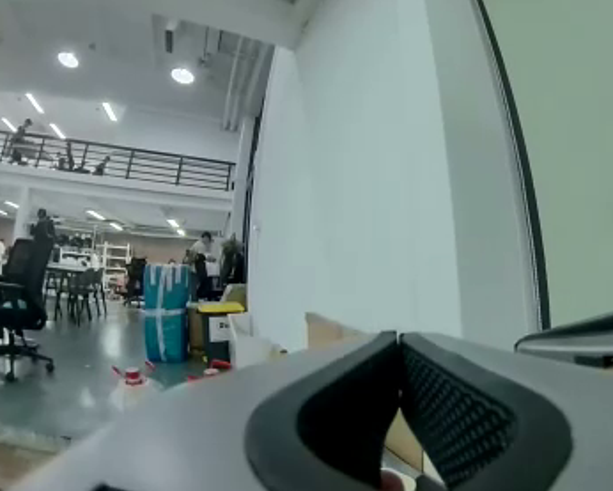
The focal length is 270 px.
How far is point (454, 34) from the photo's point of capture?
1.345 feet

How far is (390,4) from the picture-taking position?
57.3cm

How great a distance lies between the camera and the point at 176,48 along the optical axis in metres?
4.540

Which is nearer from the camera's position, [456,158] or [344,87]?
[456,158]

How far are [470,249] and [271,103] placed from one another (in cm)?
249.9

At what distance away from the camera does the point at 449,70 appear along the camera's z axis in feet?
1.261

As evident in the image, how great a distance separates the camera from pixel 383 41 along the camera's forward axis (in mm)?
589

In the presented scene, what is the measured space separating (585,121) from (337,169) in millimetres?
662

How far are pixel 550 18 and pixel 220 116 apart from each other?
316.06 inches

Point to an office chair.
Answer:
(11, 302)

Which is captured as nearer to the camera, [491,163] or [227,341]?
[491,163]

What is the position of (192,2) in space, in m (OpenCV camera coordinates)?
(-0.877, -1.493, 1.370)

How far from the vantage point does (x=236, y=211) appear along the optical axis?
6.859 meters

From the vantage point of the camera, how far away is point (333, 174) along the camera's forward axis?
32.37 inches

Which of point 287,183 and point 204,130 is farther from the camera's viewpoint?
point 204,130

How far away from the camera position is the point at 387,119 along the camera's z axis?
547 millimetres

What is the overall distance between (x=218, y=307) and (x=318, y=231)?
194.3 cm

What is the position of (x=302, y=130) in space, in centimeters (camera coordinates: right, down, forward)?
(-4.2, -55.7, 126.0)
